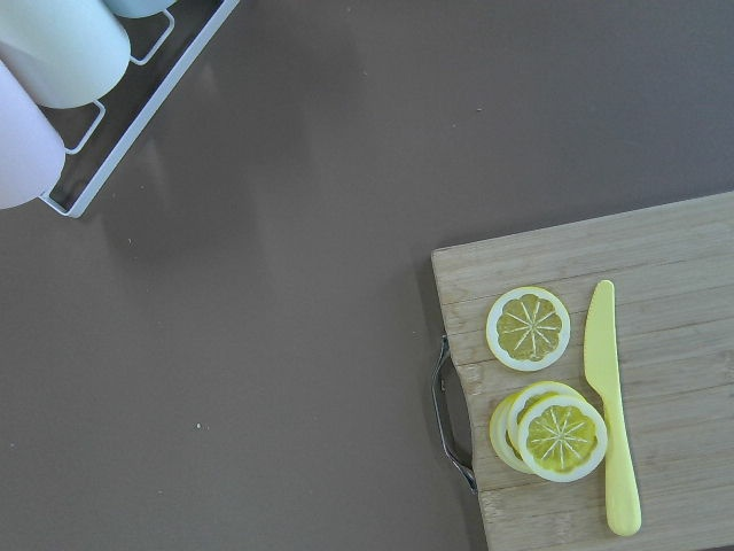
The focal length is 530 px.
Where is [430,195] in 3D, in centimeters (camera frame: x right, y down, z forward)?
(4.8, -6.3, 40.3)

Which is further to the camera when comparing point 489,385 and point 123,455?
point 123,455

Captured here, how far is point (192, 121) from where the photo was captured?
16.54 inches

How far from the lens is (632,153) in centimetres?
39.3

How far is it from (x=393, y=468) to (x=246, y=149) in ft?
0.880

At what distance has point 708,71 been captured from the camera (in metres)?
0.392

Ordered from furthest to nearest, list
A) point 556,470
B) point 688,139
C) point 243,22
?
point 243,22 → point 688,139 → point 556,470

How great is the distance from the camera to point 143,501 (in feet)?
1.345

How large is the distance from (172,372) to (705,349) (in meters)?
0.388

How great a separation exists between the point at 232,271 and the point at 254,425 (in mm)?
119

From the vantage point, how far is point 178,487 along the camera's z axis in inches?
16.08

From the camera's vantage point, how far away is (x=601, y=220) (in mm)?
378

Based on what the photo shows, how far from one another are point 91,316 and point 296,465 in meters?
0.199

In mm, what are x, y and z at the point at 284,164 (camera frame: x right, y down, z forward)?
(-64, -88, 413)

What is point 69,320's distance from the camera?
1.380 ft

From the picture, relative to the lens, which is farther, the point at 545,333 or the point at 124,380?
the point at 124,380

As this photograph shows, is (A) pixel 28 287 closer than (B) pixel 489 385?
No

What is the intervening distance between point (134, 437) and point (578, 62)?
44.3cm

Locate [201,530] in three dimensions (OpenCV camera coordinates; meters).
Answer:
(-0.127, 0.192, 0.406)

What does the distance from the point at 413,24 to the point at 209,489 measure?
0.389 metres

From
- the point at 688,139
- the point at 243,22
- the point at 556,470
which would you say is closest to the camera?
the point at 556,470

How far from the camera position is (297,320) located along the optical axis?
407 millimetres

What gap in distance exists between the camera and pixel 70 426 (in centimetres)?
41.7
